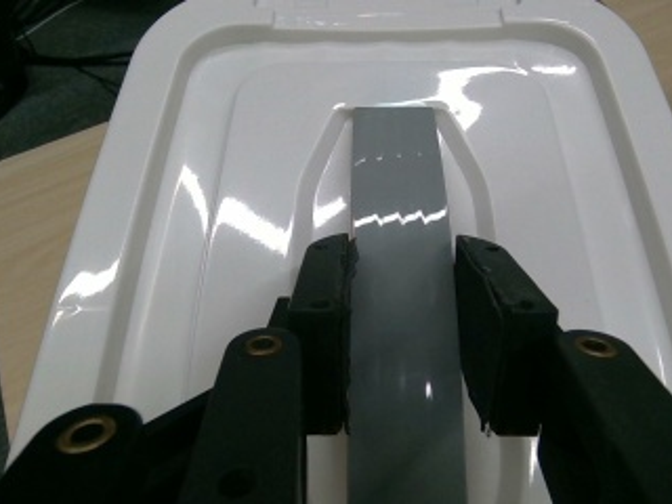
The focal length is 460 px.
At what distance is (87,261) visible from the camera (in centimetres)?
10.8

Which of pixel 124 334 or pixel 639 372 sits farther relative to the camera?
pixel 124 334

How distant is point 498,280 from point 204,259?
68 mm

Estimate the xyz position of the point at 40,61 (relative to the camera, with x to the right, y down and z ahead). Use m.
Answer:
(-0.932, -0.603, 1.498)

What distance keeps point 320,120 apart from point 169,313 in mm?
68

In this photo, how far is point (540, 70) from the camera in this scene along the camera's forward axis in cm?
14.1

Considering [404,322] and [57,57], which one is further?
[57,57]

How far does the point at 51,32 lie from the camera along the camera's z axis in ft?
5.24

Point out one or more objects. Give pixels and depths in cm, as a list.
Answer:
- glossy white lid (181, 229): 11.8 cm

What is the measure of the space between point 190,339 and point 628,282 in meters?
0.10

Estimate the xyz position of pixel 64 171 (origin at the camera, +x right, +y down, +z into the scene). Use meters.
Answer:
(-0.209, -0.062, 0.364)

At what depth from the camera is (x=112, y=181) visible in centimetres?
12.1

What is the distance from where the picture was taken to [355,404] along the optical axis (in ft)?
0.28

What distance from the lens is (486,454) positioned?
8.9cm

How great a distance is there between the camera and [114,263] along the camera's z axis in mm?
106

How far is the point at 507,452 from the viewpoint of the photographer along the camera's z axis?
9.0cm

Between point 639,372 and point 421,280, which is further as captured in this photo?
point 421,280
